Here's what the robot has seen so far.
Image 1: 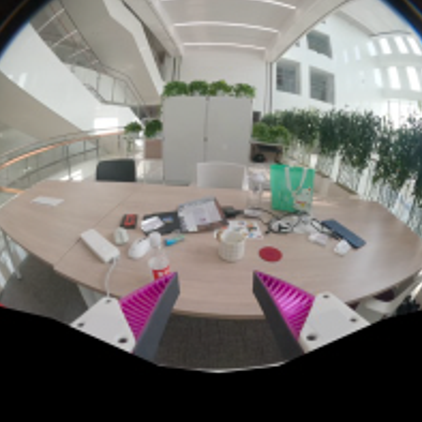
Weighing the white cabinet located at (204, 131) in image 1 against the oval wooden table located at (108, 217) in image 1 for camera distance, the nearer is the oval wooden table.
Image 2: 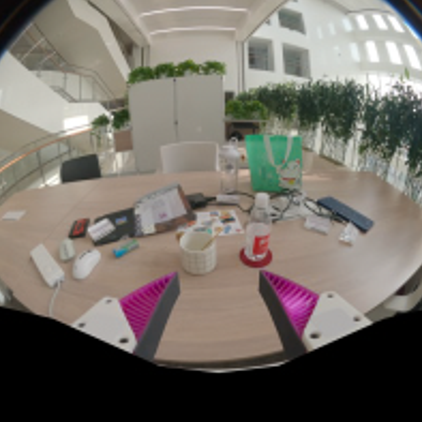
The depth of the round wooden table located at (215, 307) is 0.35 m.
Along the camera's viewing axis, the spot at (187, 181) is 0.98 m out.
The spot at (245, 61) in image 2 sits 5.31 m from the camera.
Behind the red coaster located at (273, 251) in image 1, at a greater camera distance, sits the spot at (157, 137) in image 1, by 2.39 m.
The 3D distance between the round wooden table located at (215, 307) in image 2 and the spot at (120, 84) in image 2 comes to 7.07 m.
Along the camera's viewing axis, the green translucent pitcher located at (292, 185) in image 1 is 0.93 m out.
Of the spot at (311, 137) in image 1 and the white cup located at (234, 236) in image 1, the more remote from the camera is the spot at (311, 137) in image 1.
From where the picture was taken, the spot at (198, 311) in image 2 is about 0.34 m away.
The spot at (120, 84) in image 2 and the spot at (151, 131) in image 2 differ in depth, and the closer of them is the spot at (151, 131) in image 2.
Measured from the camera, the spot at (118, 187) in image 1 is 1.27 m away.
